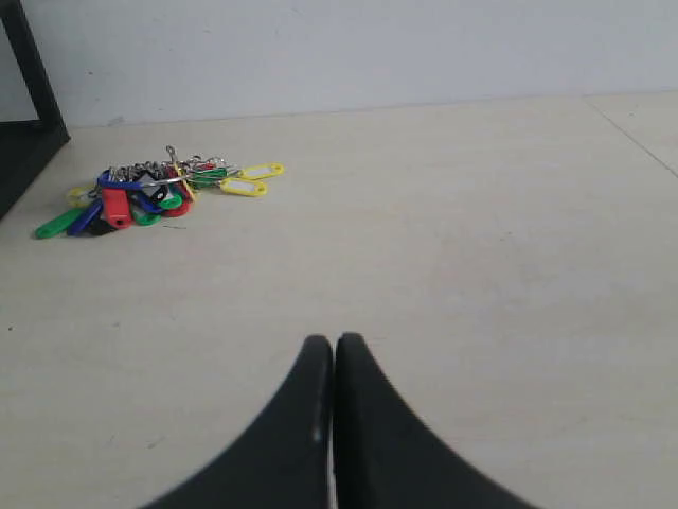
Operator: How much depth separates the surface at (x=310, y=356) from the surface at (x=144, y=270) (centimeters)?
Robot: 32.1
Operator: Compute the depth of the surface at (x=103, y=469) in camera coordinates. (Unit: centimeters)
Robot: 28.5
Operator: Where along the depth axis is the surface at (x=188, y=322), counting from the camera (centimeters)?
Robot: 37.3
Operator: how far away is the surface at (x=656, y=160) from the surface at (x=103, y=469)
(Unit: centimeters)
Robot: 55.4
Operator: Quick one: depth of the surface at (x=57, y=376) (centimeters)?
Robot: 33.9
Operator: i need the depth for the surface at (x=253, y=278)
(Unit: centimeters)
Robot: 41.0
